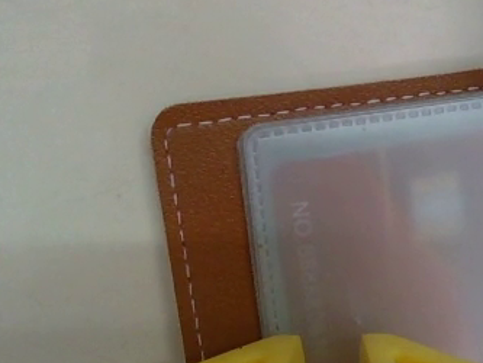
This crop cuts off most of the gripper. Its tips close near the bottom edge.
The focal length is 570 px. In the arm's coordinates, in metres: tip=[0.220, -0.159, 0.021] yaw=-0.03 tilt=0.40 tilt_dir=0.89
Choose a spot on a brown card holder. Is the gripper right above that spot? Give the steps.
Brown card holder: at (193, 138)
Spot straight below the gripper: (325, 355)
Offset right in the image ≈ -0.019 m
Offset up in the image ≈ 0.036 m
Image right, in the arm's axes = (cos(yaw), sin(yaw)) = (cos(-0.03), sin(-0.03)) = (1.000, -0.030)
Image up, in the arm's axes = (-sin(yaw), cos(yaw)) = (0.030, 1.000)
Move = offset right × image right + offset up × image up = -0.019 × (1.000, -0.030) + 0.036 × (0.030, 1.000) = (-0.018, 0.037) m
Target = tip + move = (0.220, -0.159) + (-0.018, 0.037) = (0.202, -0.122) m
Length of the move = √((-0.018)² + 0.037²) = 0.041 m
Lined up (within 0.02 m)? 0.041 ≥ 0.02, so no
